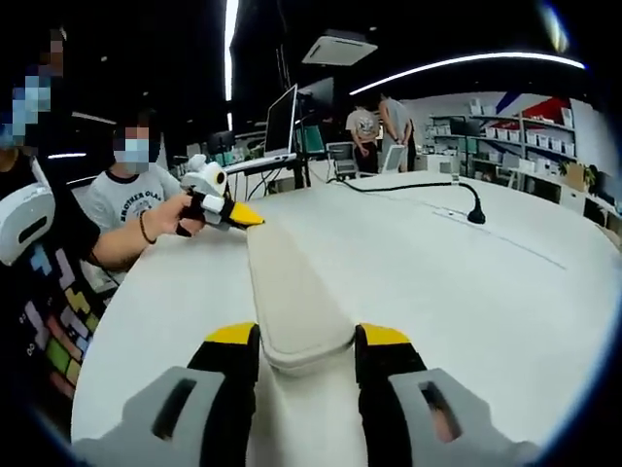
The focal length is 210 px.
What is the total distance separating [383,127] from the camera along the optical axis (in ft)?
8.042

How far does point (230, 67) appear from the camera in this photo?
7.533ft

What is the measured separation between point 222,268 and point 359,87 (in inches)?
200.76

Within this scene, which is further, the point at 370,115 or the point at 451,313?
the point at 370,115

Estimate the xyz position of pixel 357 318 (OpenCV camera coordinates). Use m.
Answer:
(0.039, 0.068, 0.150)

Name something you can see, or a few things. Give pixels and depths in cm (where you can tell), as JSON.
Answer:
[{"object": "white table", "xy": [466, 292], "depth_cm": 14.4}, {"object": "monitor", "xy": [282, 122], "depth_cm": 64.5}, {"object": "seated person", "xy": [126, 195]}]

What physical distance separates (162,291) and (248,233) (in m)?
0.141

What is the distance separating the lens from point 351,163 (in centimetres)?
275.6

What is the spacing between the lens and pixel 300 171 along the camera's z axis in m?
0.788

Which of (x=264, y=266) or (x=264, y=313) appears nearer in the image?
(x=264, y=313)

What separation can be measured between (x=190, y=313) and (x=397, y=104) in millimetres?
3093

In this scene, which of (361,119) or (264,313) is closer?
(264,313)

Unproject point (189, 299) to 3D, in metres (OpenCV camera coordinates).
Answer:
(-0.131, 0.073, 0.192)

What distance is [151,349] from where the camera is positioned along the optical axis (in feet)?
0.394

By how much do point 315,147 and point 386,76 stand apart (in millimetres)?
3178

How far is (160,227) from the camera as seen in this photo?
307 mm

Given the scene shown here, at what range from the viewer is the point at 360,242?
0.272 m

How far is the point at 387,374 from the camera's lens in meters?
0.059
